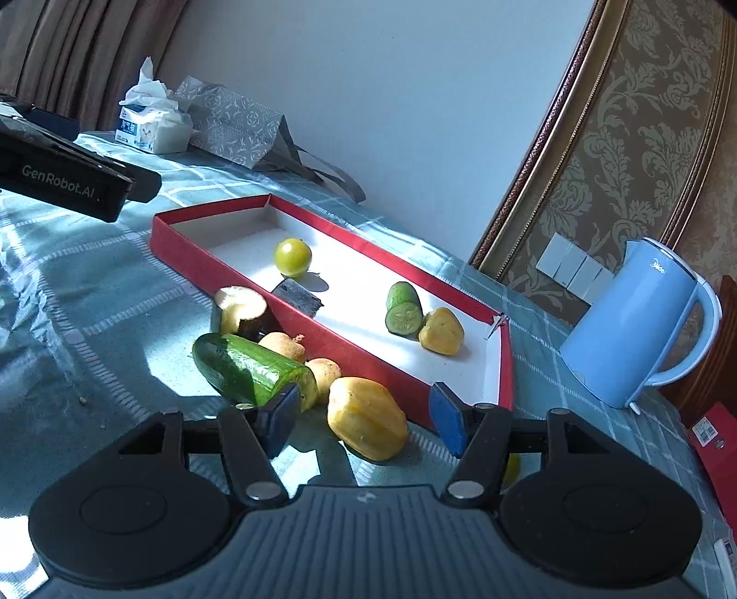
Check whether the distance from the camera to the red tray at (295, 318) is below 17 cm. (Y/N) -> N.
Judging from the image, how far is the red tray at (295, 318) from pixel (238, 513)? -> 16.9 cm.
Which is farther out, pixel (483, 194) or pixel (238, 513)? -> Pixel (483, 194).
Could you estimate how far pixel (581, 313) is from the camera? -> 66.3 cm.
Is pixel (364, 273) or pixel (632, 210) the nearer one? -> Pixel (364, 273).
